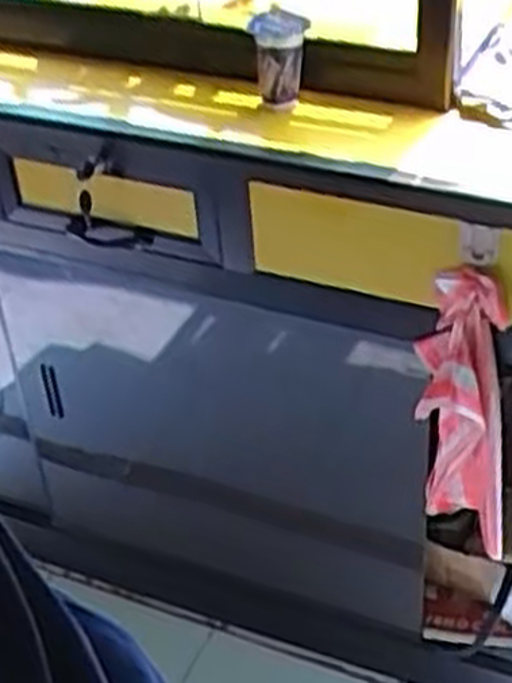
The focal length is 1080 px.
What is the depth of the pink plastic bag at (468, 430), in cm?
118.2
